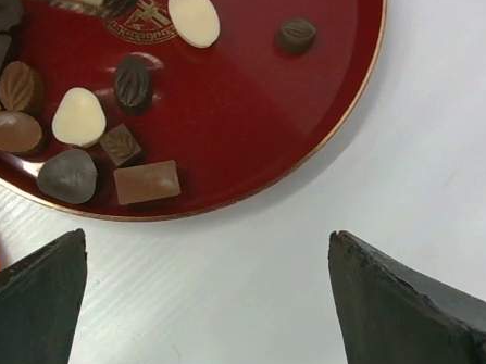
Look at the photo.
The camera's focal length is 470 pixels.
1. What is the Euclidean distance from the gripper fingertips to the red plate at 345,88? Answer in a sentence.
The gap is 0.186 meters.
2. From where this photo was taken, how far away is the chocolate at 21,88? Tell me briefly.
Close to 0.280 meters.
3. Which direction and how far sideways to align the fingertips with the chocolate at 21,88? Tell me briefly.
About 0.112 meters left, I think.
